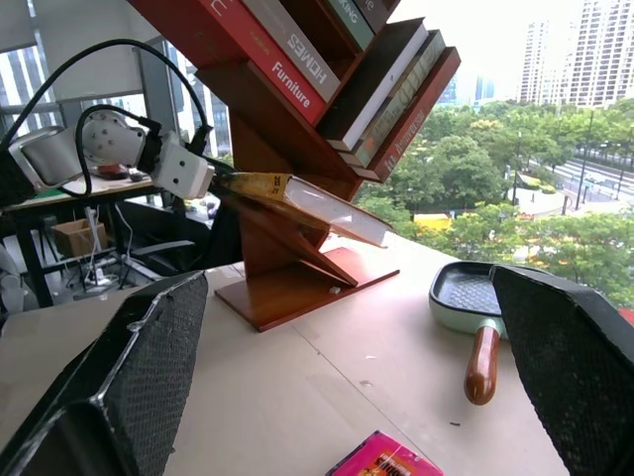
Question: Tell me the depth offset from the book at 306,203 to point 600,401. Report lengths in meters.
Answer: -0.368 metres.

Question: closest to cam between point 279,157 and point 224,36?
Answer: Point 224,36.

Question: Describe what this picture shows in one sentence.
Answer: Between two dark gripper fingers, a table by a window holds a slanted wooden bookshelf with books, a pan and a bright pink item, while a robot arm reaches in from the left and trees and tall buildings stand outside.

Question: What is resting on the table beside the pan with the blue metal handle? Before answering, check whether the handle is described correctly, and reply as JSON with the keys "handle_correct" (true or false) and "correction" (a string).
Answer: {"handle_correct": false, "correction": "The pan's handle is brown and looks wooden, not blue metal. A wooden bookshelf stands on the table near the pan."}

